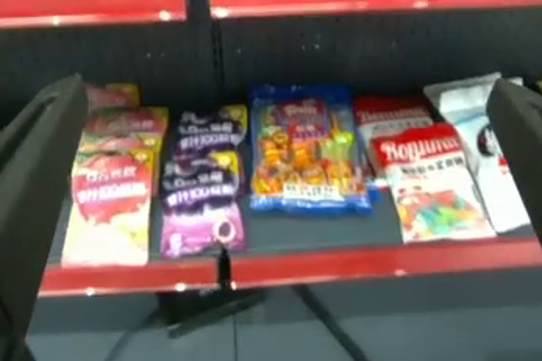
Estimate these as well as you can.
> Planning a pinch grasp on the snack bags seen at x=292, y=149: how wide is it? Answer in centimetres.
15.2 cm
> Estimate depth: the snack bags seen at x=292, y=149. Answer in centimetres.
72.8 cm
